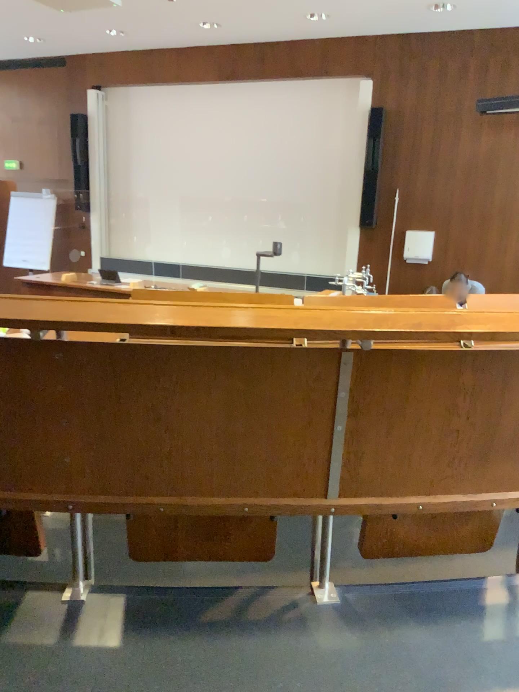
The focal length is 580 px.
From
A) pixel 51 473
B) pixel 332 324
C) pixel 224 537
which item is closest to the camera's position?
pixel 332 324

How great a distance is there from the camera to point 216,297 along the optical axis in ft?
4.16

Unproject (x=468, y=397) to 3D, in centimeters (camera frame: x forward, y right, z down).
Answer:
(143, 52, 15)

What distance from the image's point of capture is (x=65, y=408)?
1.37 metres

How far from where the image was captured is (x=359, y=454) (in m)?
1.44

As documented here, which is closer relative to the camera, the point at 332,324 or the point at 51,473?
the point at 332,324

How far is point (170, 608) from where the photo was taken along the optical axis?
4.78ft

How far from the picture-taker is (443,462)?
1482 mm

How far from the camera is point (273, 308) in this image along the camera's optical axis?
4.04 ft

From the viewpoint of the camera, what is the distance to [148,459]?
1.41m

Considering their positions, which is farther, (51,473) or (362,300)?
(51,473)

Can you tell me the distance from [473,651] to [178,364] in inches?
37.9

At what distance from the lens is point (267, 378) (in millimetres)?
1354

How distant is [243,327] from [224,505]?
518 mm

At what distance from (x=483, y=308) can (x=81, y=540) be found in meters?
1.25

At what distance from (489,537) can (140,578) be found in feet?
3.52

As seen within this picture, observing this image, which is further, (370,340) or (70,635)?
(70,635)

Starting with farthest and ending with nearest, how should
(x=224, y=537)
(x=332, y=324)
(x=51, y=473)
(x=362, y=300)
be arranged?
(x=224, y=537) > (x=51, y=473) > (x=362, y=300) > (x=332, y=324)

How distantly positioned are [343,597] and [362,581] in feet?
0.68

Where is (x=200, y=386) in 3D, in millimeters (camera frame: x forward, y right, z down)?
(1354, -137, 113)

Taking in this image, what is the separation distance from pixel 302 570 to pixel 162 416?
0.91 metres

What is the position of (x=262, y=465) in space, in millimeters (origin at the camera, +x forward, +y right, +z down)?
(1429, 9, 313)

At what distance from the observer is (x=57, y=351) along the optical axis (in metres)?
1.32
